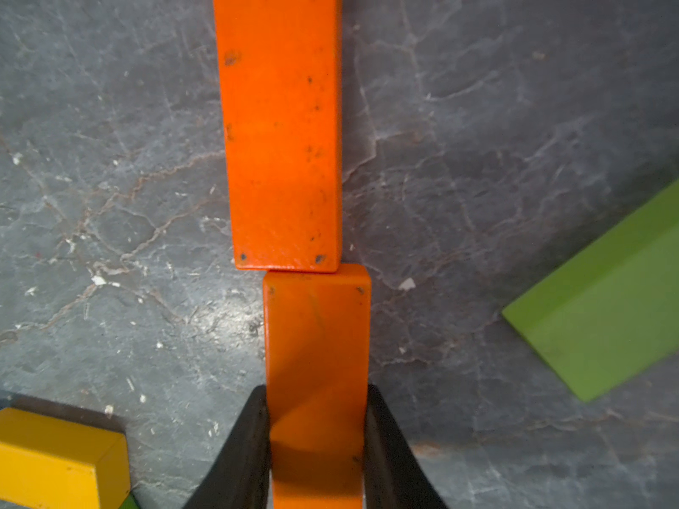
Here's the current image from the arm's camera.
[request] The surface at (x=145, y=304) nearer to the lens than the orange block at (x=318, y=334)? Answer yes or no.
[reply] No.
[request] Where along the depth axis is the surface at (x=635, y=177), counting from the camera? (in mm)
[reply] I'd say 79 mm.
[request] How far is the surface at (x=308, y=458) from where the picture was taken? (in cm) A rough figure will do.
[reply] Its depth is about 9 cm.
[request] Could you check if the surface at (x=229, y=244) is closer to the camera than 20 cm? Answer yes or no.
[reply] Yes.
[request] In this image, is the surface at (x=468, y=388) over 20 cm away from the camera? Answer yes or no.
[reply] No.
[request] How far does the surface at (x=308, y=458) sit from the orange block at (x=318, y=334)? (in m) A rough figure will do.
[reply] Somewhere around 0.04 m.
